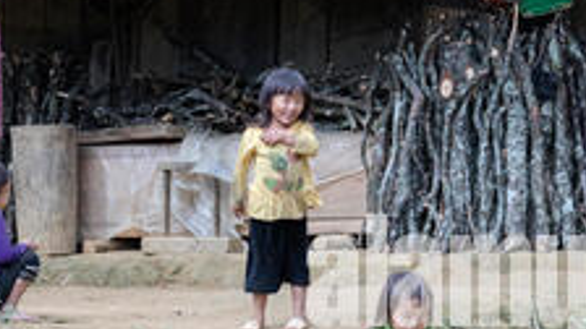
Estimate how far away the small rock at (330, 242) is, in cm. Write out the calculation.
Endpoints: (310, 243), (356, 242)
True size ≈ 31.9 cm
Size in the image = sqrt((356 - 310)^2 + (243 - 242)^2) = 46 px
Focal length ≈ 1350 px
Distance = focal length * true size / size in the image = 1350 * 31.9 / 46 = 936.2 cm
